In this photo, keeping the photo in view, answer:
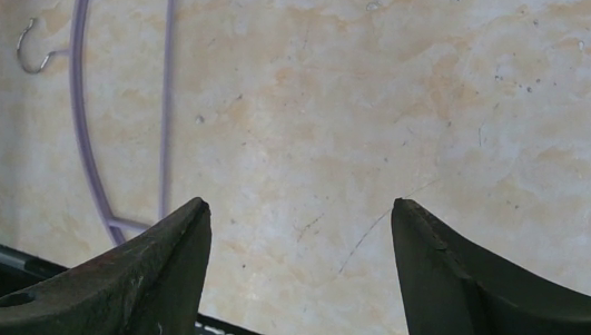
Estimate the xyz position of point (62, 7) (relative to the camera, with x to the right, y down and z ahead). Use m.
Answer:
(-0.228, -0.157, 0.471)

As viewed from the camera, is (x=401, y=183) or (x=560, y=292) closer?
(x=560, y=292)

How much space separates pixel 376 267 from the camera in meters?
0.35

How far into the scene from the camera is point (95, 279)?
8.6 cm

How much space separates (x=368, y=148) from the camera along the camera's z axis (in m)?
0.35

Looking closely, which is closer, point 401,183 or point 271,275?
point 401,183

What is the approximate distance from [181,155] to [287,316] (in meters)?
0.16

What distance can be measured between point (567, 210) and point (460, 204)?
0.214 ft

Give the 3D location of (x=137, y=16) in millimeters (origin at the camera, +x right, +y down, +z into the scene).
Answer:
(-142, -137, 432)

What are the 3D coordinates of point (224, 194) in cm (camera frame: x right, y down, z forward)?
(-5.9, 2.2, 40.5)

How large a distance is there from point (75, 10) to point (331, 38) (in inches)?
10.50

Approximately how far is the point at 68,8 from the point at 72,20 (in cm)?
1.7

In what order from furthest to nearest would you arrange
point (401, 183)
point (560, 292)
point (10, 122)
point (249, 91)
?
point (10, 122)
point (249, 91)
point (401, 183)
point (560, 292)

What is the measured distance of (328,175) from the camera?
14.31 inches

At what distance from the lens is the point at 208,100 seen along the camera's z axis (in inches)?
15.97

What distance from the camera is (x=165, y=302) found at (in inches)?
4.08

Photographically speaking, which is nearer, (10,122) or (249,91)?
(249,91)

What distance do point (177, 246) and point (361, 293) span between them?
268mm

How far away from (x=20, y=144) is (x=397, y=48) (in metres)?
0.40

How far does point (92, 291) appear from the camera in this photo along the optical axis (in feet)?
0.26

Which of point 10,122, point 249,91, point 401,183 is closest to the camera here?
point 401,183

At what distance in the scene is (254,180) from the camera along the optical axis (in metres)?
0.39

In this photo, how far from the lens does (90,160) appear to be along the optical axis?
18.37 inches
